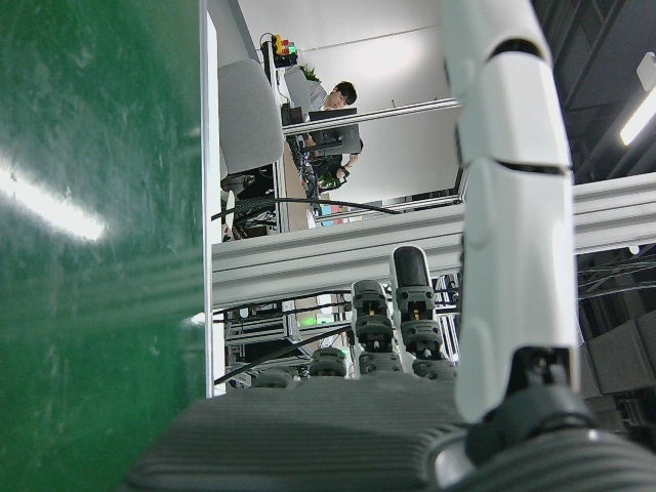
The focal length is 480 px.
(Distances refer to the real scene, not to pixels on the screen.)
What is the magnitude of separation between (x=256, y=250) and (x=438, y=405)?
0.41 m

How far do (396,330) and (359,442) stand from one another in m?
0.15

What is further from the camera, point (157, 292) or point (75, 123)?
point (157, 292)

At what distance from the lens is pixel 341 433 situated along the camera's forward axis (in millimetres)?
78

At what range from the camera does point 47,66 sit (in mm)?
163

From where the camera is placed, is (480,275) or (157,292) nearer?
(480,275)

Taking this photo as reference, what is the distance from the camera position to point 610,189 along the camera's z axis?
1.499 feet

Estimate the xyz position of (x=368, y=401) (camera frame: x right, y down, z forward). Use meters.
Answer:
(0.007, 0.028, 0.088)

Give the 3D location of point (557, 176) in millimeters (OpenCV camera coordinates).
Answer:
(33, -11, 69)

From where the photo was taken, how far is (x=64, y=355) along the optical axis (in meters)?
0.15

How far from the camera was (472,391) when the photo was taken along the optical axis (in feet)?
0.23

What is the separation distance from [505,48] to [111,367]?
17.3cm

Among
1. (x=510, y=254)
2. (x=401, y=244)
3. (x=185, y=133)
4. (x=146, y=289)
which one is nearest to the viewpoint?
(x=510, y=254)

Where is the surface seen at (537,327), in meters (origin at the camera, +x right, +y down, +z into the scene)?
(0.028, 0.011, 0.064)

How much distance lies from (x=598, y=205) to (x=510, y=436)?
0.46 meters

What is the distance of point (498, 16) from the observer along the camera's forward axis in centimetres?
7.6

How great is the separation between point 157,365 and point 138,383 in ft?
0.07

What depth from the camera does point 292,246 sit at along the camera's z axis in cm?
48.1

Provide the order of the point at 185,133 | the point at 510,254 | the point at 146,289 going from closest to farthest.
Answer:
1. the point at 510,254
2. the point at 146,289
3. the point at 185,133

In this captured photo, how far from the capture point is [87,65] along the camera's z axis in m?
0.20

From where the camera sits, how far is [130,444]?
189 millimetres

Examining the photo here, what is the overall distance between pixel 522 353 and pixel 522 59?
4.4 cm

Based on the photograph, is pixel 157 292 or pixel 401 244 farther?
pixel 401 244
